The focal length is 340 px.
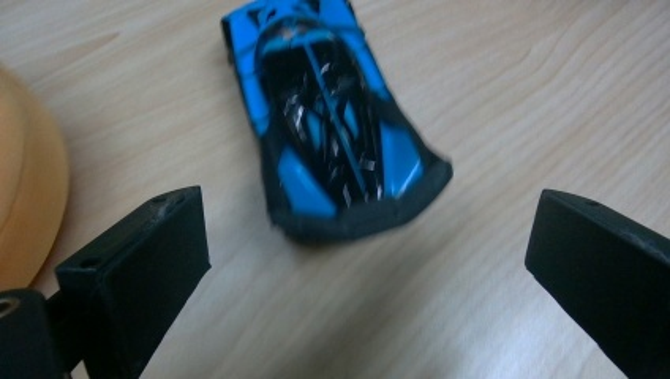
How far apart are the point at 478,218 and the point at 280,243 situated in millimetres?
87

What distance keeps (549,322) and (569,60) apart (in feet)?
0.468

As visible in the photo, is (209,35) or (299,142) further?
(209,35)

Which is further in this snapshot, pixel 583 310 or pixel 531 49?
pixel 531 49

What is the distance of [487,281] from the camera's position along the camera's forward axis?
5.51 inches

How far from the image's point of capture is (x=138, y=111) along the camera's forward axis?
0.569 feet

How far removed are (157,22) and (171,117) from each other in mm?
71

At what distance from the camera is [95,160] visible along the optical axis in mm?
162

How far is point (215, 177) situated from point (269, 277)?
0.053 m

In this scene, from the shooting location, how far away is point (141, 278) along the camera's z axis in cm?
6.5

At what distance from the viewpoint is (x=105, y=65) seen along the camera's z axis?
0.186 m

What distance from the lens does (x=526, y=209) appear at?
0.153 metres

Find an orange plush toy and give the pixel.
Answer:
[27, 196]

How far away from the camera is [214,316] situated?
134mm

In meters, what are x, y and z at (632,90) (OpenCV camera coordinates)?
(0.158, -0.052, 0.179)

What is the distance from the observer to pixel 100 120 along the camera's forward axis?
0.171 meters

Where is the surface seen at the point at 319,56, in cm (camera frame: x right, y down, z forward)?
(-0.6, -5.7, 14.5)

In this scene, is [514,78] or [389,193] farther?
[514,78]
